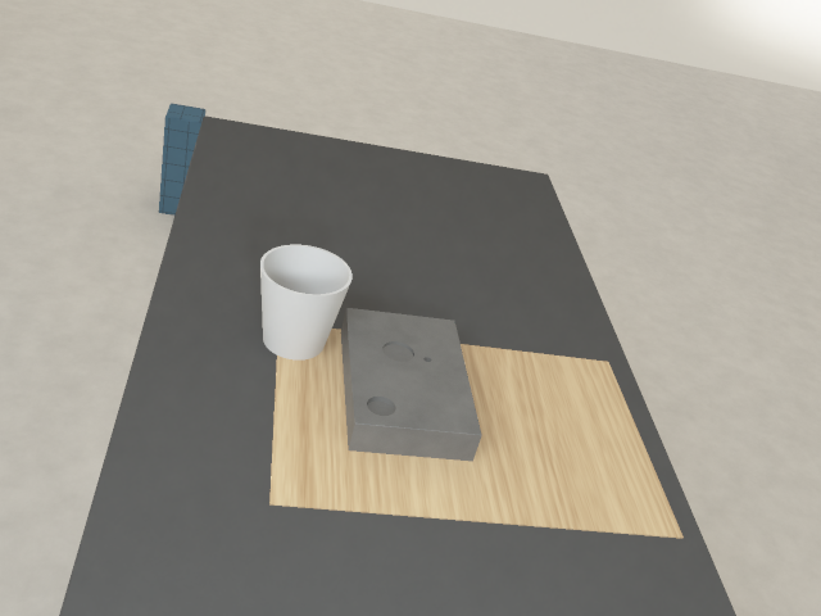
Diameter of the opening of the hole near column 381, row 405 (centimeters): 2.7cm
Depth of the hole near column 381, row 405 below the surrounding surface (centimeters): 0.6cm
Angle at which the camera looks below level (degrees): 33°
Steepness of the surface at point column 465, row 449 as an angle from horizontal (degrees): 90°
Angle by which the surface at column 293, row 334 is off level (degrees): 81°
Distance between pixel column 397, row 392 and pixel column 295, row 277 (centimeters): 17.3cm
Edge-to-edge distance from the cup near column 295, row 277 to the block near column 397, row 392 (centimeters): 1.3cm
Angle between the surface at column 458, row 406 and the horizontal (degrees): 0°
